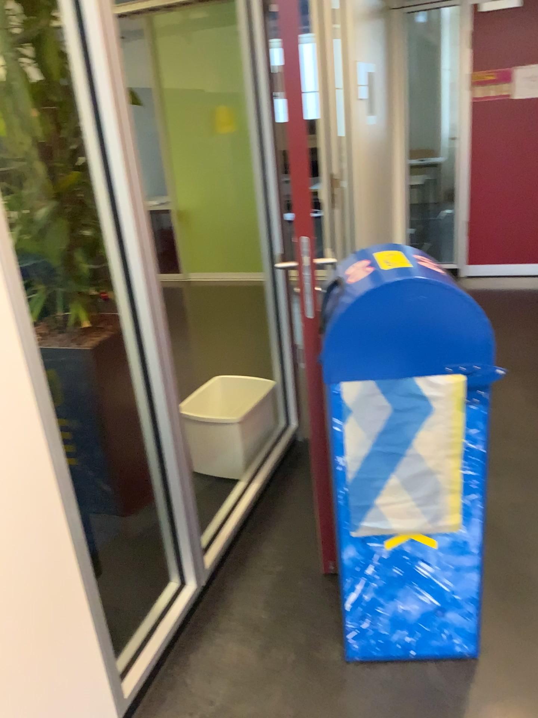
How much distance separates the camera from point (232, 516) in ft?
7.00

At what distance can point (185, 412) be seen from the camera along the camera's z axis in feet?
8.11

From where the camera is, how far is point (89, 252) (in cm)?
212

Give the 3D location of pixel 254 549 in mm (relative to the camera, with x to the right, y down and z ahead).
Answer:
(-46, 707, 2127)

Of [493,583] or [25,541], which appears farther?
[493,583]

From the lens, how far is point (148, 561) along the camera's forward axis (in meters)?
2.15

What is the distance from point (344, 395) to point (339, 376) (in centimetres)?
5

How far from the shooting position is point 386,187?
14.3 ft

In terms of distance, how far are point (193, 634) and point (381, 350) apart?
3.56 feet

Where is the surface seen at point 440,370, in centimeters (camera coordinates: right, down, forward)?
(38, 4, 133)

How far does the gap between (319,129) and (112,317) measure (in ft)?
5.42

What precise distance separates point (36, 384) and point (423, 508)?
936mm

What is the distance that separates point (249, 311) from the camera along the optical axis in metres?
2.57

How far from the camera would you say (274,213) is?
2.43 metres

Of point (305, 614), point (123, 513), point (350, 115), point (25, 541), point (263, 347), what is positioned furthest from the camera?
point (350, 115)

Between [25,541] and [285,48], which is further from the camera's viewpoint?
[285,48]

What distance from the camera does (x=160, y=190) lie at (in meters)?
2.14

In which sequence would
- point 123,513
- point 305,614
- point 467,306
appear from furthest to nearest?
point 123,513 → point 305,614 → point 467,306

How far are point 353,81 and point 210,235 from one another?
66.6 inches

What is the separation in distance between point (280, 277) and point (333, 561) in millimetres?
1232

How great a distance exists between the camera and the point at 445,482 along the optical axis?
142 cm

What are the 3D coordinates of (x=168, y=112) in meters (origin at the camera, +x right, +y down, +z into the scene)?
(-0.35, -0.84, 2.09)

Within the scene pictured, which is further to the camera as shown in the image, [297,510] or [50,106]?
[297,510]
